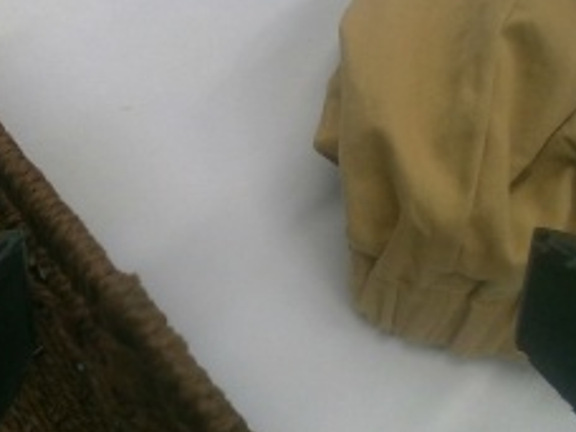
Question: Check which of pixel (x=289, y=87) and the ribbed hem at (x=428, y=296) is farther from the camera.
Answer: Pixel (x=289, y=87)

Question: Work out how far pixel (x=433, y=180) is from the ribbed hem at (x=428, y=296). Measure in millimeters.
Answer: Approximately 49 millimeters

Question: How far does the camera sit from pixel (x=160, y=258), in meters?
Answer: Approximately 0.25 meters

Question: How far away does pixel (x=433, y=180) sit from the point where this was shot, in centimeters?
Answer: Approximately 19 centimeters

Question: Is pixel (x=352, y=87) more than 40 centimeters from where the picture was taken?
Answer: No

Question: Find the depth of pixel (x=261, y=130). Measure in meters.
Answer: Approximately 0.30 meters

